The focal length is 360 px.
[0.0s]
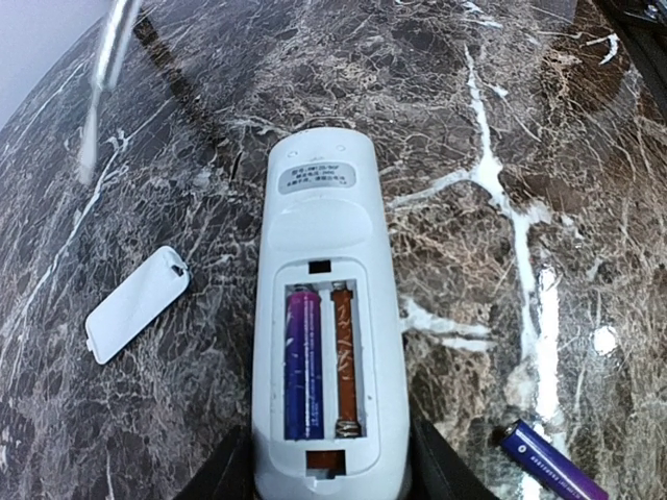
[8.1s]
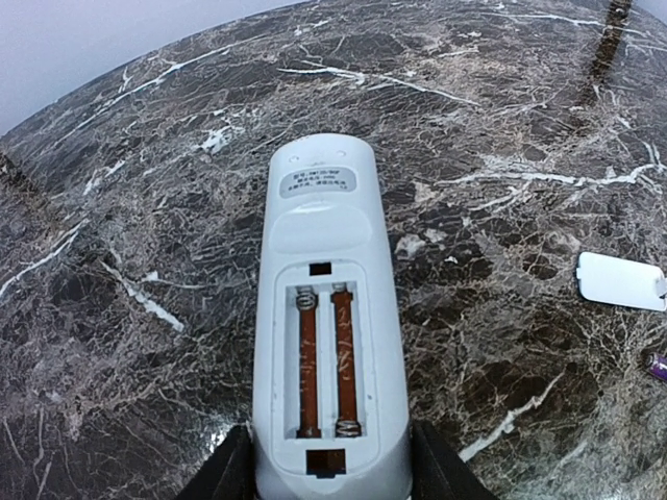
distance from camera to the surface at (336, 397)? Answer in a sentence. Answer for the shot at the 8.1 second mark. The surface at (336, 397) is at a depth of 0.088 meters.
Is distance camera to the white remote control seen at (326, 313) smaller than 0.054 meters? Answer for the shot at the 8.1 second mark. No
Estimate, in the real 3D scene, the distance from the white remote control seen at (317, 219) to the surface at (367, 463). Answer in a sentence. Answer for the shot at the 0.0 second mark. Between the white remote control seen at (317, 219) and the surface at (367, 463), the distance is 0.074 meters.
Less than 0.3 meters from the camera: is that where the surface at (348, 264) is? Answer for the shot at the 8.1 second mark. Yes
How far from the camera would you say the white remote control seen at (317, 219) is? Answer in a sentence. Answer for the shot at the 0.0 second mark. The depth of the white remote control seen at (317, 219) is 0.115 meters.
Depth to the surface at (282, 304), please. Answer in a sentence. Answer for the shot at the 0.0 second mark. From the look of it, the surface at (282, 304) is 0.103 meters from the camera.
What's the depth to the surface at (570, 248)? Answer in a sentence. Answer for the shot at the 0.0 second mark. Looking through the camera, the surface at (570, 248) is about 0.112 meters away.
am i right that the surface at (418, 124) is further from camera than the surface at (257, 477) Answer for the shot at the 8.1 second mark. Yes
